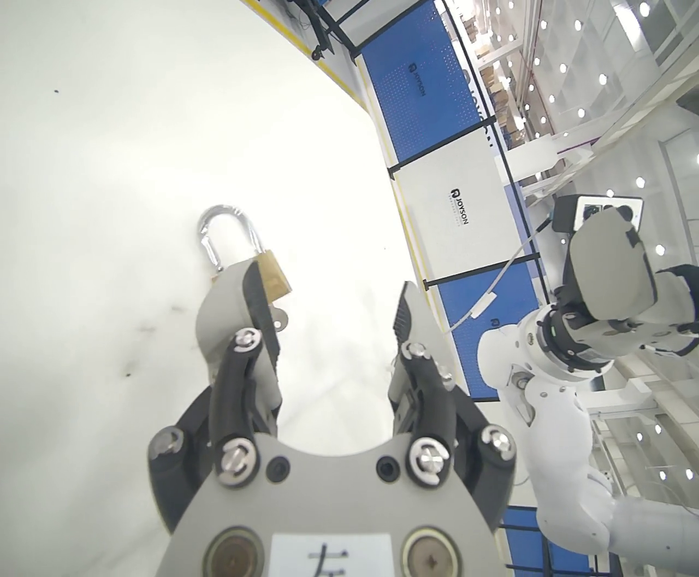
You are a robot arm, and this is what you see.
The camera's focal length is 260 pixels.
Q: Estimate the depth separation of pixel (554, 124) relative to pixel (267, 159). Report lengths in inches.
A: Approximately 167.6 inches.
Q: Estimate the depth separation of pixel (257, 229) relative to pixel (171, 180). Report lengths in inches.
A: Approximately 2.3 inches.
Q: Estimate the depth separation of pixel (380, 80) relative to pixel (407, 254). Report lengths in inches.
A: Approximately 89.1 inches.
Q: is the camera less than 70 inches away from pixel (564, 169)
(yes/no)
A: No
